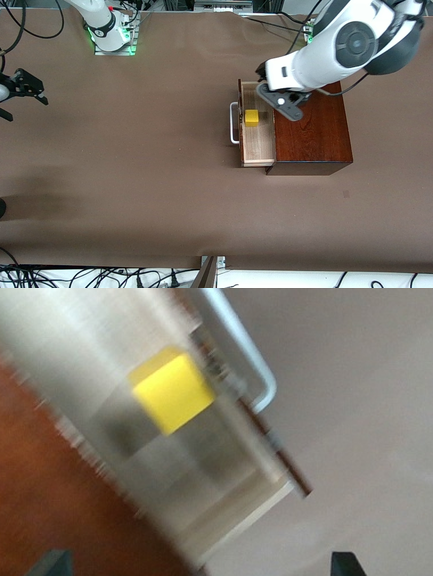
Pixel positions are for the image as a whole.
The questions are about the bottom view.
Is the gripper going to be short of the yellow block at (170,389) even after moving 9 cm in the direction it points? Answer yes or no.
yes
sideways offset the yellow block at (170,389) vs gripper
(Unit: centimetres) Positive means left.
3.7
